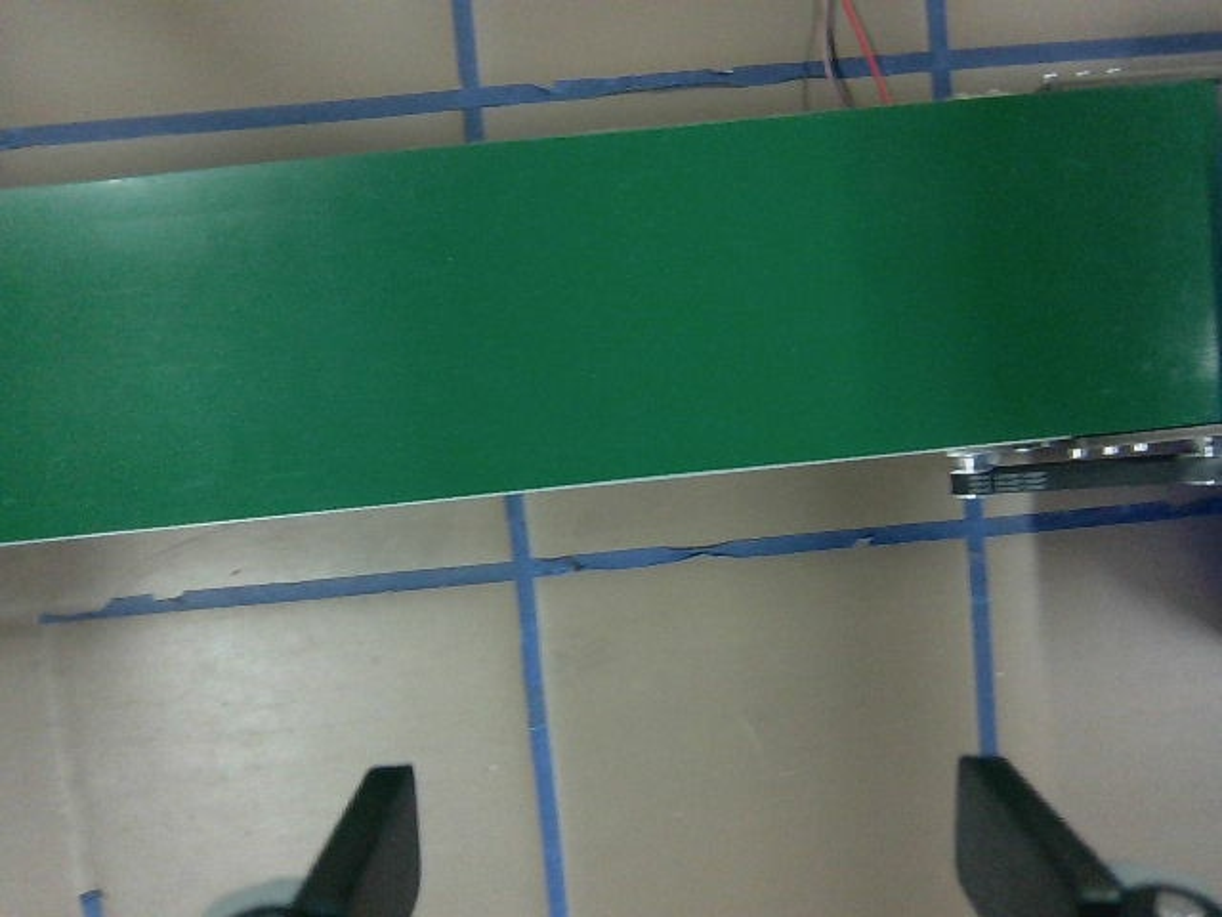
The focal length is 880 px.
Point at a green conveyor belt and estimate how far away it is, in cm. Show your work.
Position in the image: (243, 342)
Edge pixels: (590, 136), (624, 478)
Span in the image = sqrt((624 - 590)^2 + (478 - 136)^2) = 344 px
Real span: about 14.3 cm
Distance from the camera = focal length * real span / span in the image = 880 * 14.3 / 344 = 36.6 cm
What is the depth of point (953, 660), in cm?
46.2
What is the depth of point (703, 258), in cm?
37.0
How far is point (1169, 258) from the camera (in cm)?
37.7
